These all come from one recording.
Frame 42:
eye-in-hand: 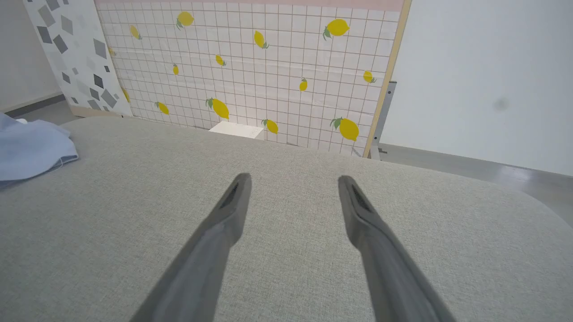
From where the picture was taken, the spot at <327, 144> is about 964 millimeters away.
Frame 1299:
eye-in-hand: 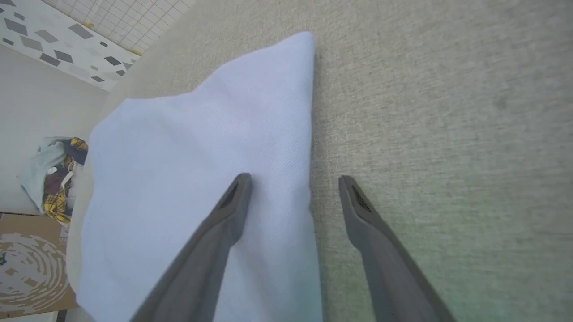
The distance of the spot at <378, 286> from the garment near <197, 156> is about 129 millimeters.
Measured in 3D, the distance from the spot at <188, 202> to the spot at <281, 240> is 82 millimeters.
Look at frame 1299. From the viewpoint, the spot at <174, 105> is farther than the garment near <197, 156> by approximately 26 millimeters.
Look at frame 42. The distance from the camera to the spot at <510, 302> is 209 millimeters.
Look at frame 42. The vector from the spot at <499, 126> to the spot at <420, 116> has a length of 313 millimeters.
